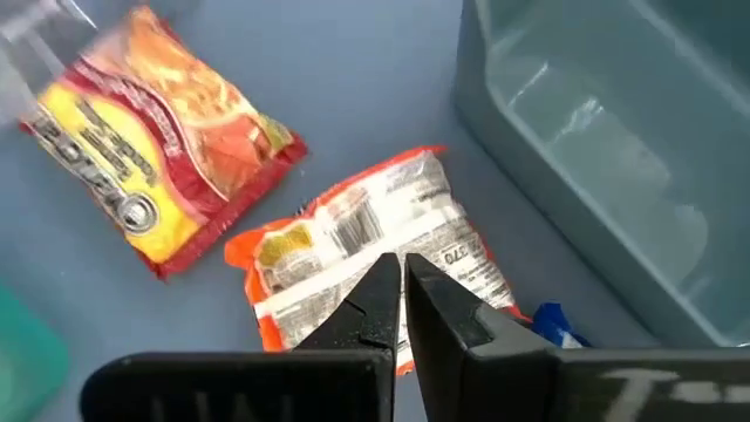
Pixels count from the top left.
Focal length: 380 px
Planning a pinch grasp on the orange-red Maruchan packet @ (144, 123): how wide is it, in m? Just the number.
0.131

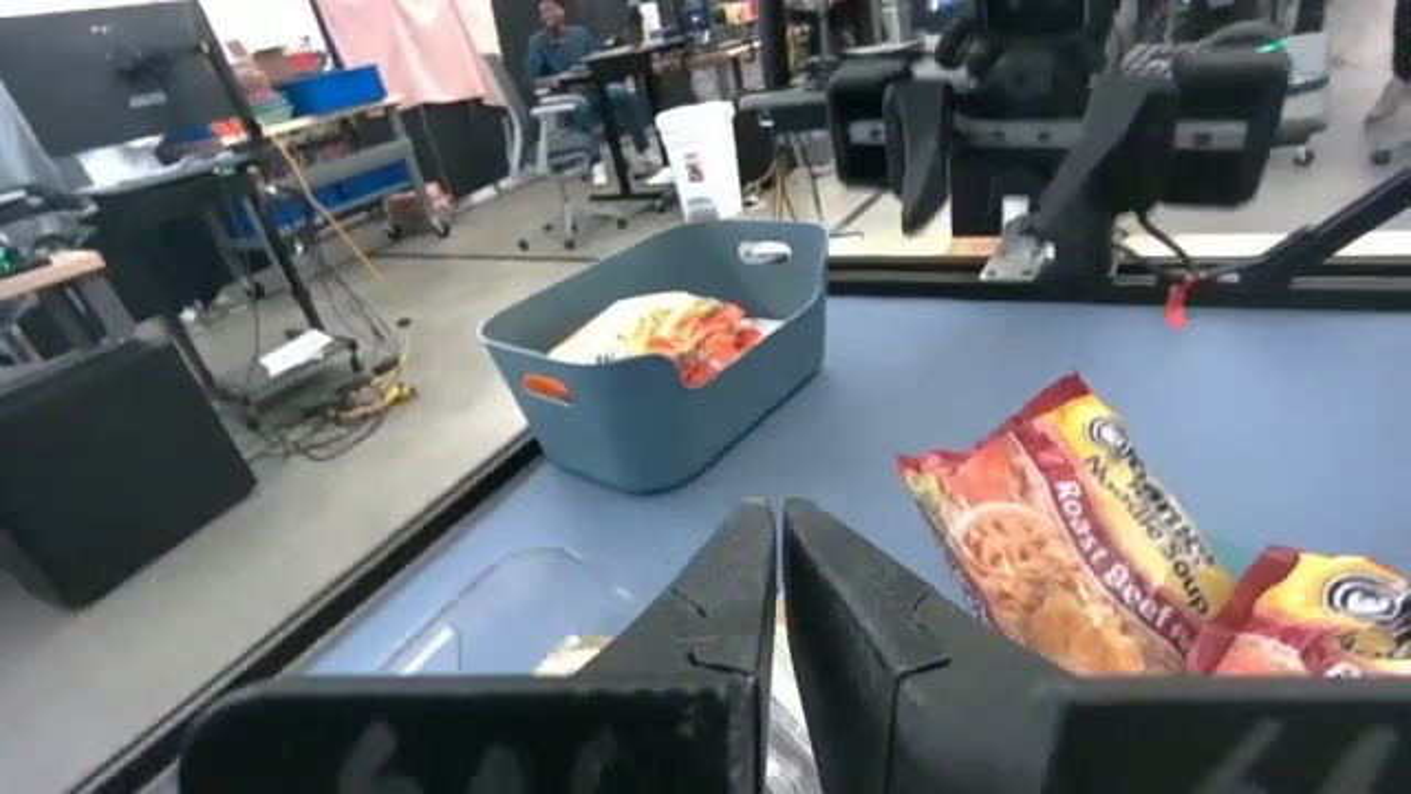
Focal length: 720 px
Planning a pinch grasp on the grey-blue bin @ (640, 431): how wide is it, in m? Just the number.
0.278

